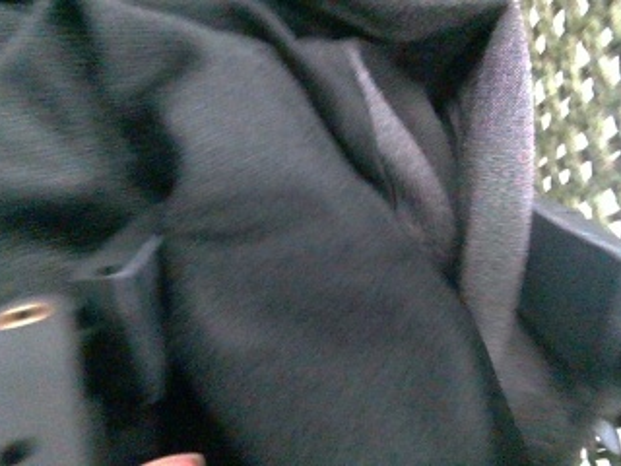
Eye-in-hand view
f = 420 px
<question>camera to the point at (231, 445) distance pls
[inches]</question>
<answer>2.9 in</answer>
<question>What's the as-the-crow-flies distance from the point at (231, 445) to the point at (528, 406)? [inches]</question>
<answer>2.4 in</answer>
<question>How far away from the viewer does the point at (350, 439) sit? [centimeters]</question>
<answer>6.9 cm</answer>
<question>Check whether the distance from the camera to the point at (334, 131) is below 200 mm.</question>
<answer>Yes</answer>
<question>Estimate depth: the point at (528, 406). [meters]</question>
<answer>0.086 m</answer>
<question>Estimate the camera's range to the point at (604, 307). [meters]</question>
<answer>0.076 m</answer>
